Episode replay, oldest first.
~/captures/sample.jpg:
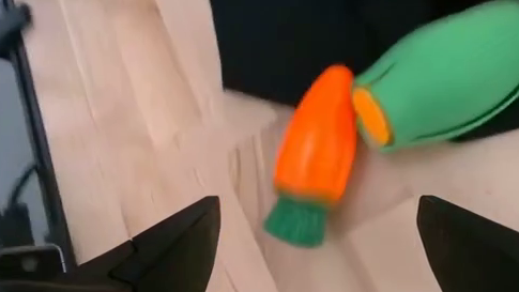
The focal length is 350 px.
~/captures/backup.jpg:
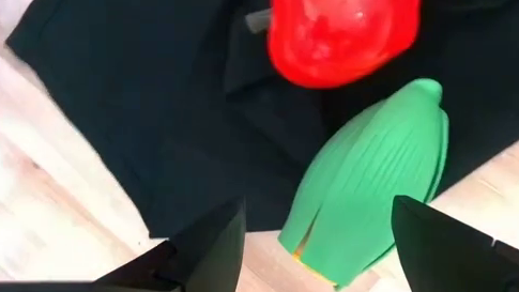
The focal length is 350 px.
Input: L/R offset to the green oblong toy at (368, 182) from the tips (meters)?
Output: 0.02m to the right
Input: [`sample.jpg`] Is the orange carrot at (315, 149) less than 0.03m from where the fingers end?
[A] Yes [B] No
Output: [B]
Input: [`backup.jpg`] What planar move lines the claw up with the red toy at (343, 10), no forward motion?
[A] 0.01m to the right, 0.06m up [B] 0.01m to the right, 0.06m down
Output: [A]
